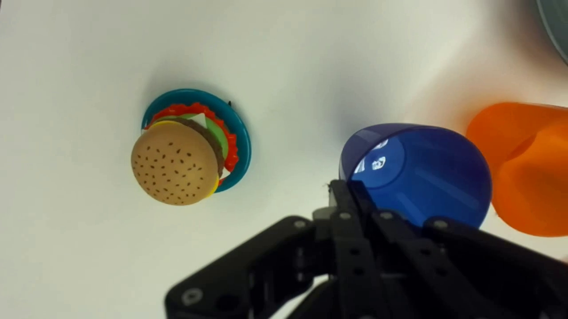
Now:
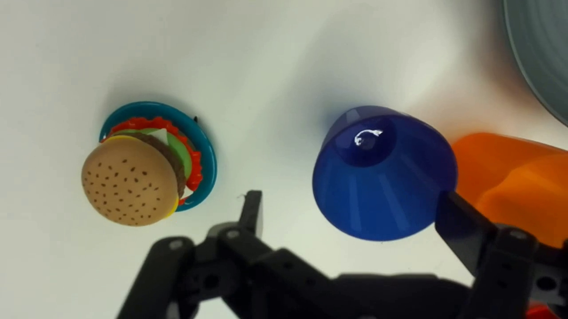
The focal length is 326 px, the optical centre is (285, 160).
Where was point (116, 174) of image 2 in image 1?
[163, 156]
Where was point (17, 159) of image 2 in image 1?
[66, 150]
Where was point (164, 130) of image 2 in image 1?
[202, 115]
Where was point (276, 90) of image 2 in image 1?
[305, 72]
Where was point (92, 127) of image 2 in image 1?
[135, 115]
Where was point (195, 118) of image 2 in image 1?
[229, 102]
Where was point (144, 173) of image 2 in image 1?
[189, 154]
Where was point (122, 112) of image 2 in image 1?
[162, 100]
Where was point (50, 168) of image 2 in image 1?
[96, 156]
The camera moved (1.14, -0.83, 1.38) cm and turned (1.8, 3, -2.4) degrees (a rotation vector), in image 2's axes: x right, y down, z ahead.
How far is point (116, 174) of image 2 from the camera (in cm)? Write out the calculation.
Match in image 1: (163, 156)
Lens distortion: small
Corrected for the turn = (163, 156) rotated by (-1.8, -3, 2.4) degrees = (143, 161)
Parallax in x = 143 − 116 = 27 px
Pixels from centre = 143 − 285 = -142 px
Depth = (focal length × move right − pixels from centre × move ahead) / parallax = (326 × 1.14 − (-142) × 1.38) / 27 = (371.64 − (-195.96)) / 27 = 567.6 / 27 = 21.0 cm
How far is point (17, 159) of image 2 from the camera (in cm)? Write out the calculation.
Match in image 1: (66, 150)
Lens distortion: small
Corrected for the turn = (66, 150) rotated by (-1.8, -3, 2.4) degrees = (41, 150)
Parallax in x = 41 − 17 = 24 px
Pixels from centre = 41 − 285 = -244 px
Depth = (focal length × move right − pixels from centre × move ahead) / parallax = (326 × 1.14 − (-244) × 1.38) / 24 = (371.64 − (-336.72)) / 24 = 708.36 / 24 = 29.5 cm
